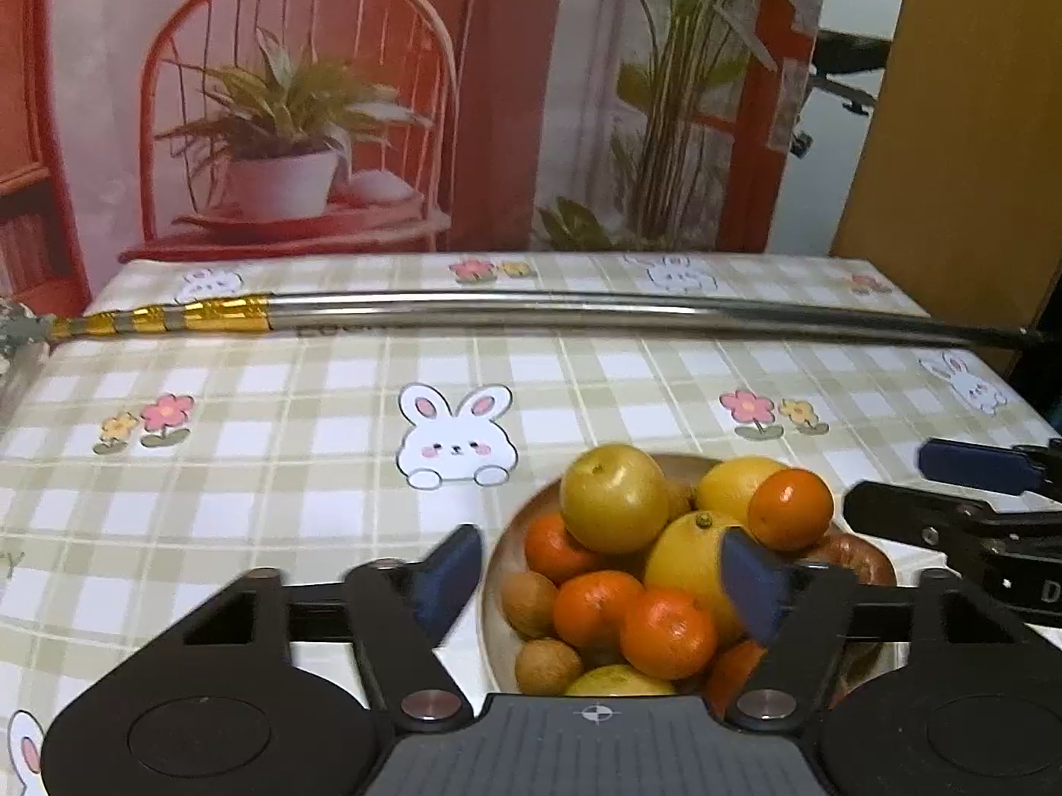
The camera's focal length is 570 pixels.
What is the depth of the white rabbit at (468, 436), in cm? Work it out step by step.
Physical span ≈ 6.2 cm
Endpoints: (405, 436), (507, 436)
Span in pixels = 507 - 405 = 102 px
Distance from the camera = focal length · physical span / span in pixels = 570 · 6.2 / 102 = 34.6 cm
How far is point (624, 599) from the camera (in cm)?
20.9
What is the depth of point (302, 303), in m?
0.384
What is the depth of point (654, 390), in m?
0.399
